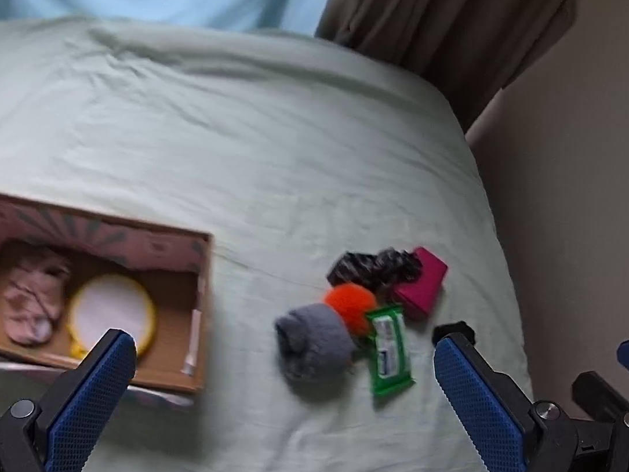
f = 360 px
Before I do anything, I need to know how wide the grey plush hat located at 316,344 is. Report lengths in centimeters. 8.3 cm
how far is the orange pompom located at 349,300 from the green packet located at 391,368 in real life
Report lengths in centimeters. 10.6 cm
